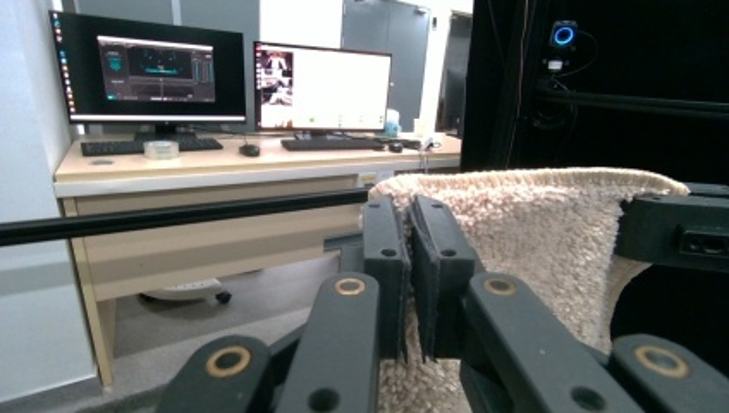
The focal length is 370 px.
deeper of the surface at (x=606, y=203) and the surface at (x=576, y=50) = The surface at (x=576, y=50).
the surface at (x=141, y=160) camera range = 1.16 meters.
the surface at (x=257, y=184) camera depth = 1.26 meters.
the surface at (x=497, y=236) range from camera = 0.13 meters.
viewer distance to the surface at (x=126, y=302) = 1.67 meters.
the surface at (x=269, y=71) range from camera = 1.49 meters.
true distance the surface at (x=497, y=236) to the surface at (x=141, y=160) = 1.28 meters.
